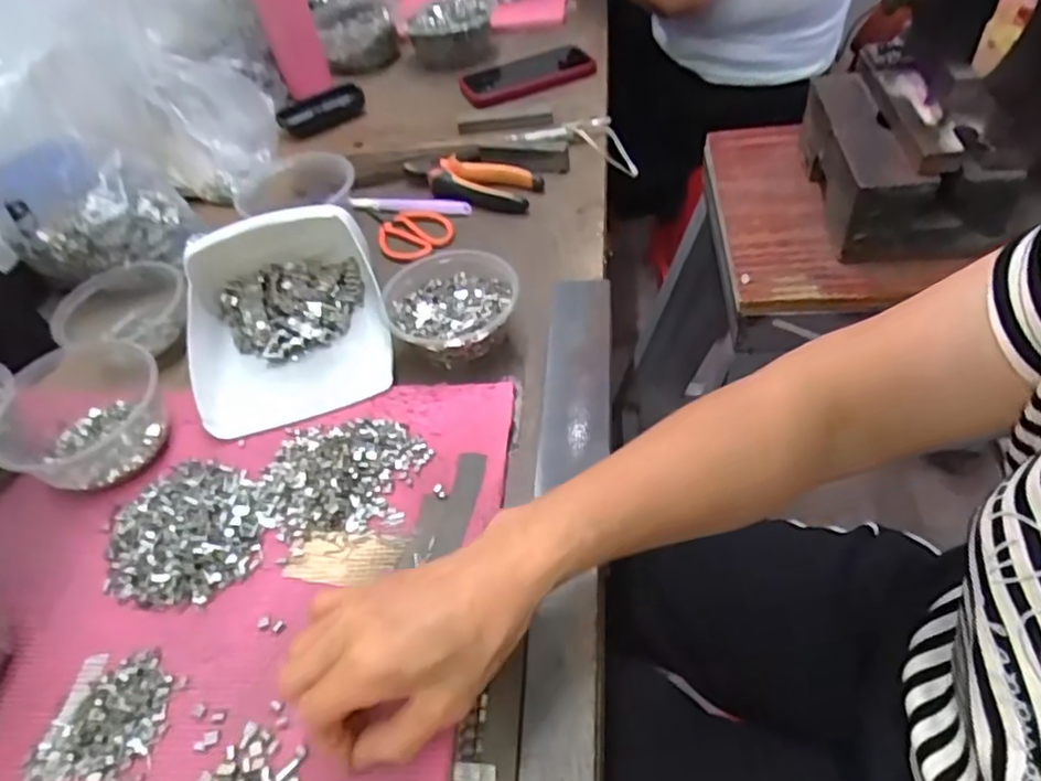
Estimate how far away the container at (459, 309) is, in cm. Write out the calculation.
Edge pixels: (382, 294), (518, 294)
Physical span across the line of sight ≈ 11.0 cm
Span in the image = 518 − 382 = 136 px
Focal length ≈ 670 px
Distance = focal length × physical span ÷ span in the image = 670 × 11.0 ÷ 136 = 54.2 cm
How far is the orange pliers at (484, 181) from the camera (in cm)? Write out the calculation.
Edge pixels: (423, 175), (541, 193)
Physical span across the line of sight ≈ 12.3 cm
Span in the image = √((541 − 423)² + (193 − 175)²) = 119 px
Distance = focal length × physical span ÷ span in the image = 670 × 12.3 ÷ 119 = 69.3 cm
